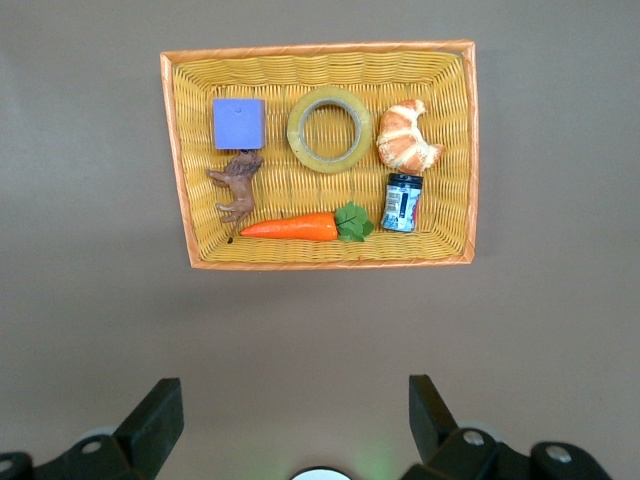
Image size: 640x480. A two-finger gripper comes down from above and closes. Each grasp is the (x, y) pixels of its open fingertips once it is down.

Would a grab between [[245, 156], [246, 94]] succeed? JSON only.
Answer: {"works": true}

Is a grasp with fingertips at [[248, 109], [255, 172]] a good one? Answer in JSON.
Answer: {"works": false, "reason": "finger_hits_object"}

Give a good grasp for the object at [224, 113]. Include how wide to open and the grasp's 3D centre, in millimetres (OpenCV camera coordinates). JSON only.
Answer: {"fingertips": [[244, 95], [244, 155]], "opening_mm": 79, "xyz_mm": [-105, -156, 522]}

